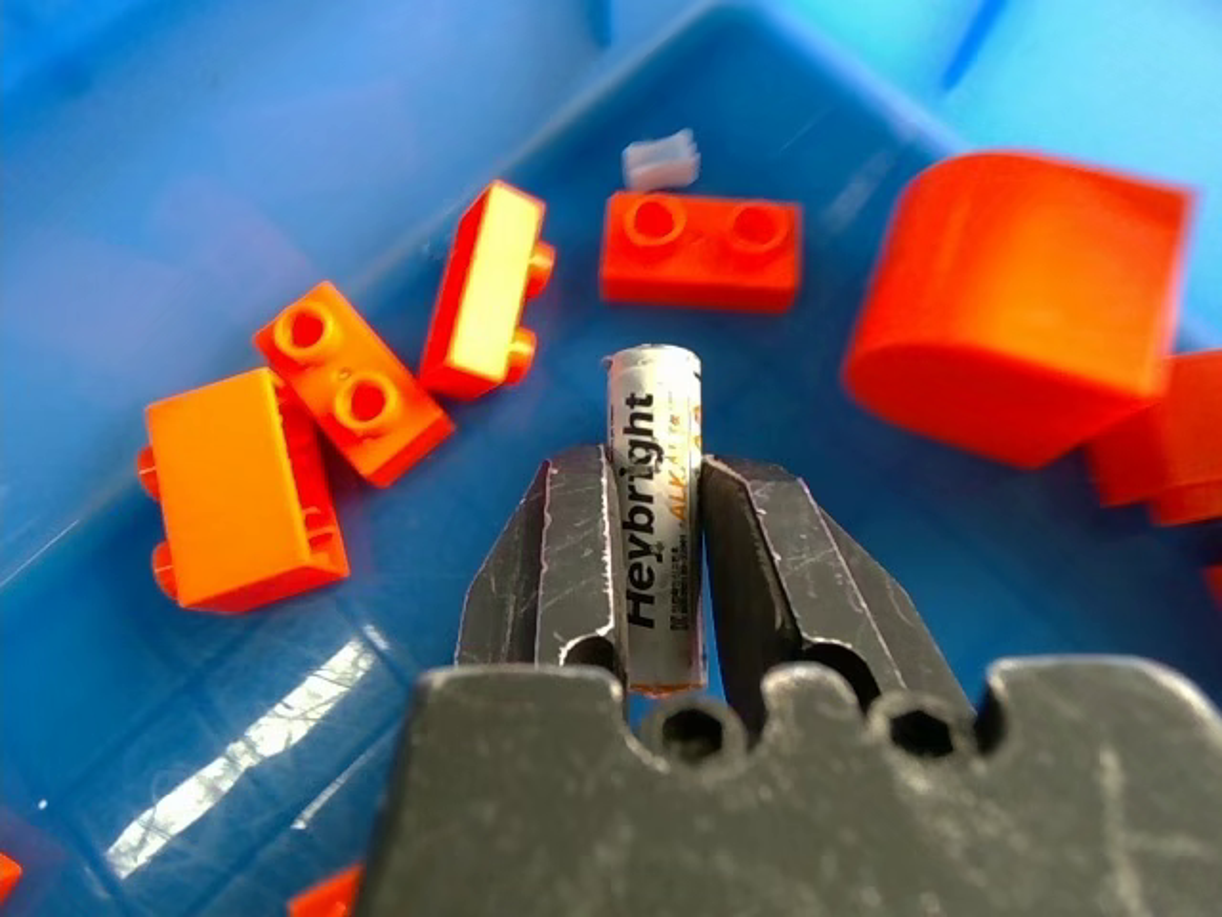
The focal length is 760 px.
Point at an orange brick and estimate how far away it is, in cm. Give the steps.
Pixel: (363, 396)
Opposite edges: (287, 309), (417, 461)
Size in pixels = sqrt((417 - 287)^2 + (461 - 309)^2) = 200 px
Real size: about 3.3 cm
Depth = focal length * real size / size in pixels = 760 * 3.3 / 200 = 12.5 cm
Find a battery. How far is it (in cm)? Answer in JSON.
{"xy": [652, 377], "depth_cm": 10.2}
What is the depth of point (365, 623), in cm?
13.0
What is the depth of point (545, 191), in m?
0.14
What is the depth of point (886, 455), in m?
0.13
